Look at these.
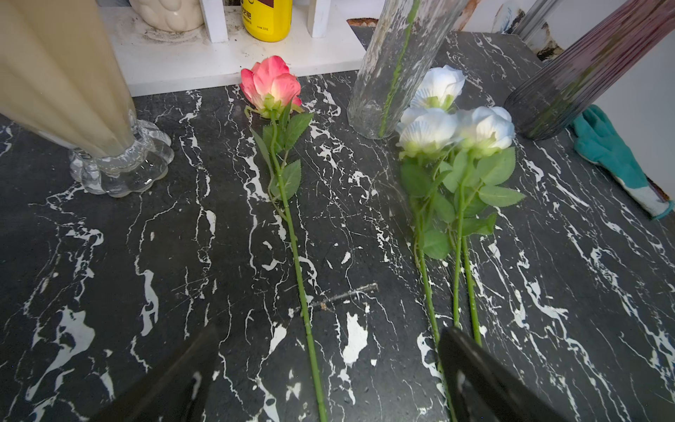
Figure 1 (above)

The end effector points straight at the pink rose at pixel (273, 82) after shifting 6.7 cm left and 8.3 cm up.
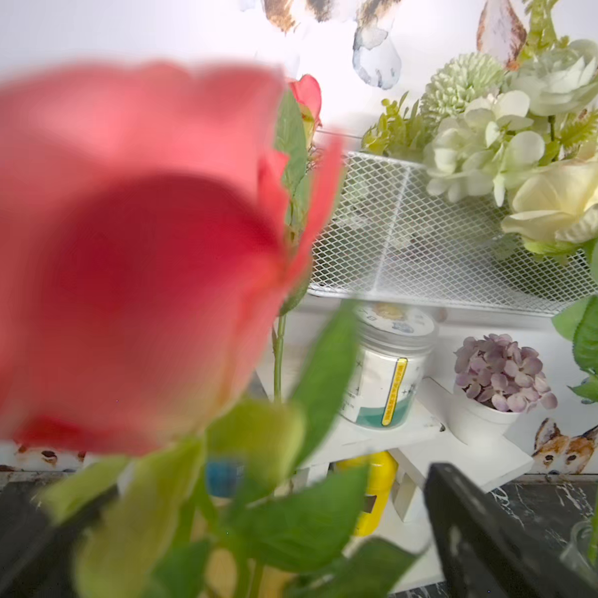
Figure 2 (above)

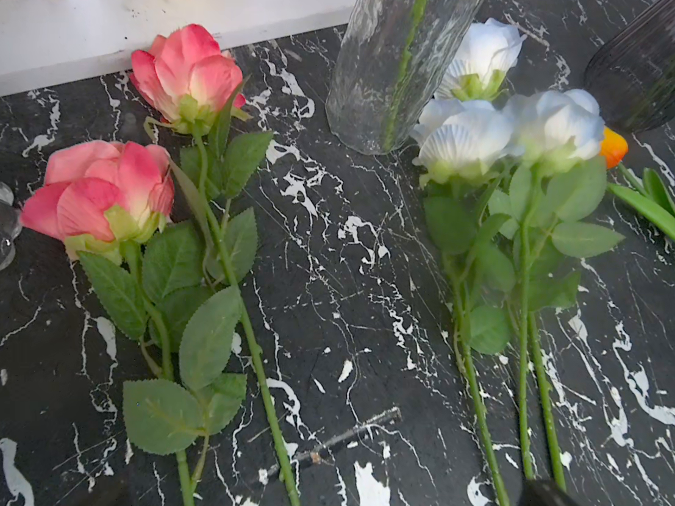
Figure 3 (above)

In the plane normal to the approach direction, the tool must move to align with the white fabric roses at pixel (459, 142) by 9.7 cm right and 3.0 cm up.
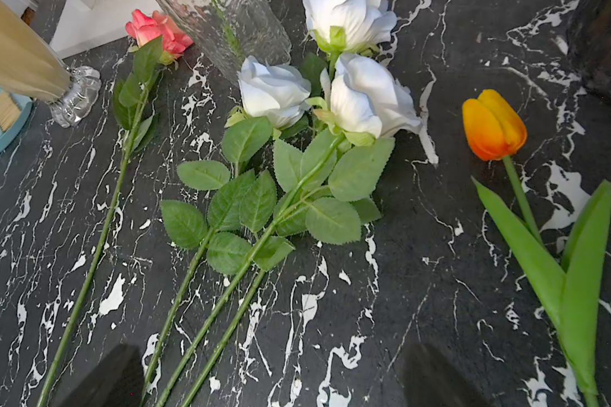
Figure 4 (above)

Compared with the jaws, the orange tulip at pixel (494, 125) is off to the right.
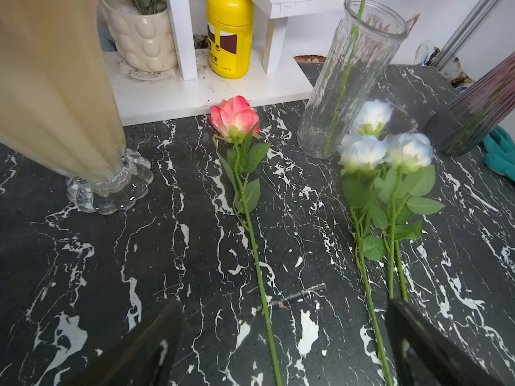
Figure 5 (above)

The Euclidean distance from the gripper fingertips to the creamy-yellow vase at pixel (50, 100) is 19.2 cm.
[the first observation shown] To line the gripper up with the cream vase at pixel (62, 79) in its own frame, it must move 8.7 cm up.
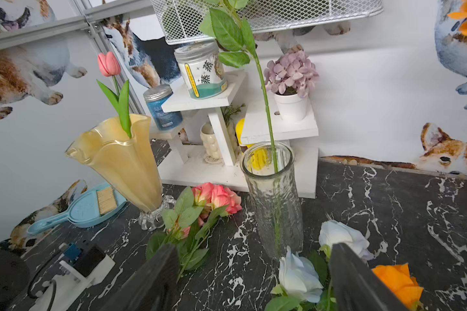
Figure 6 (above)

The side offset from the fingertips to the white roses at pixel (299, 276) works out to 6.1 cm right.
